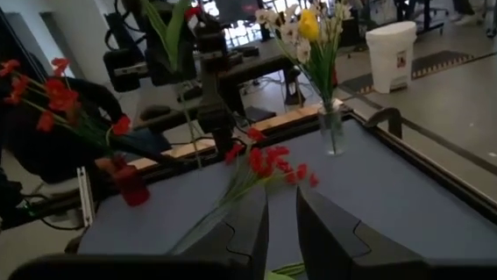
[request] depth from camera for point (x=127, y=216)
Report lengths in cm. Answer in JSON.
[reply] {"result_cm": 68.0}
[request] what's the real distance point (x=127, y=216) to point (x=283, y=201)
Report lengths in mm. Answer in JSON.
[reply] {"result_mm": 379}
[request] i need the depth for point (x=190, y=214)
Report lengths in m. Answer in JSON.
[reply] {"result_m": 0.623}
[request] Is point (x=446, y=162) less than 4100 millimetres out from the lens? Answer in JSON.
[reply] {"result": true}
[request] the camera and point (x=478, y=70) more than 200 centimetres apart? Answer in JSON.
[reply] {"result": true}
